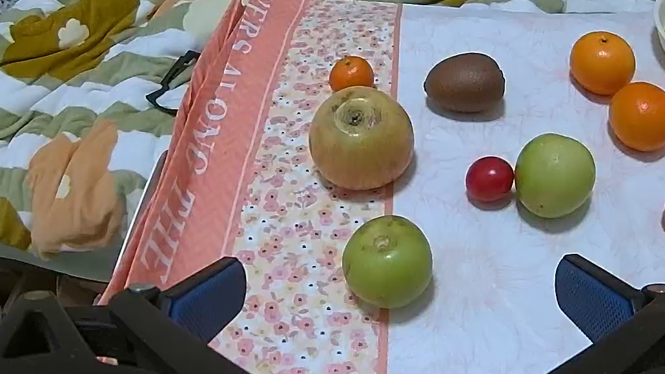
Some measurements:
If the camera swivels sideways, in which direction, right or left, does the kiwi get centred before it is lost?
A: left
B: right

B

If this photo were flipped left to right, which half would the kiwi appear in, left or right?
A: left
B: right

A

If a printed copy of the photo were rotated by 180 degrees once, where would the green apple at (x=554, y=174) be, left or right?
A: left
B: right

A

